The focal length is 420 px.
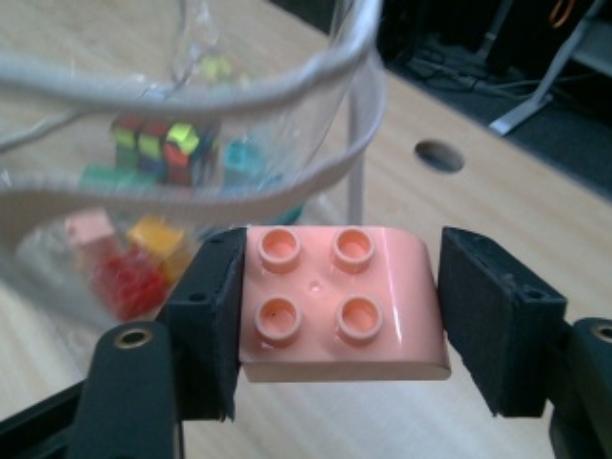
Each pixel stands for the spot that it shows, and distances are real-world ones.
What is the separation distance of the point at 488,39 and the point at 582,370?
237.8cm

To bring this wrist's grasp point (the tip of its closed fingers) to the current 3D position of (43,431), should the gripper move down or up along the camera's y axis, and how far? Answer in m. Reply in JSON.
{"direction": "down", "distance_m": 0.023}

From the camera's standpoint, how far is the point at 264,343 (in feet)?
0.283

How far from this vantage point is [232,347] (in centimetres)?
8.1

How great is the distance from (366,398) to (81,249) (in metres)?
0.189

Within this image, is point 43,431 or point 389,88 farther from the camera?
point 389,88

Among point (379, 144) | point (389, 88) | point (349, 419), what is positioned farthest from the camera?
point (389, 88)

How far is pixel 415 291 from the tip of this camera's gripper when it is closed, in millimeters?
25

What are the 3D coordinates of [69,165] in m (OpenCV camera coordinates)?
(-0.183, -0.050, 0.322)

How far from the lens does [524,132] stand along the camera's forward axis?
5.522 feet

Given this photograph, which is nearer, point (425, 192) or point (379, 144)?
point (425, 192)

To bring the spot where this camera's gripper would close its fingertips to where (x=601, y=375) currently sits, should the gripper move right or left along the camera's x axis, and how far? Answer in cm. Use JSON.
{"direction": "right", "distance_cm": 2.9}

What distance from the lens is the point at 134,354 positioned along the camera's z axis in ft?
0.201

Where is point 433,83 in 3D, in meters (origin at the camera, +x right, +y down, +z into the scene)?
(0.559, -0.644, 1.822)

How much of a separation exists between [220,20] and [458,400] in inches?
19.41

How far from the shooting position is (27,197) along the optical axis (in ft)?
0.338

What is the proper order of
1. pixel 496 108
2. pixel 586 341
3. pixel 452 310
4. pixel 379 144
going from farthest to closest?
pixel 496 108
pixel 379 144
pixel 452 310
pixel 586 341

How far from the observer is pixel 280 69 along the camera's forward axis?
1.509 feet

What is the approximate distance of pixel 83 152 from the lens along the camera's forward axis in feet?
1.095

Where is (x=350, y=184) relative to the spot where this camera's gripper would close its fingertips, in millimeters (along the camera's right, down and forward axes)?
(20, -37, 167)

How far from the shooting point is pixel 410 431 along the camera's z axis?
23.2 centimetres

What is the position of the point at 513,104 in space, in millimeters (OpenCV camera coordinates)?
(911, -550, 1813)

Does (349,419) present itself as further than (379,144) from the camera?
No

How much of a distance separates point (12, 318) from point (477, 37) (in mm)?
2322

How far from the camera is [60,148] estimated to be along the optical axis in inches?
13.11

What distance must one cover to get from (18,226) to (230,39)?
442mm
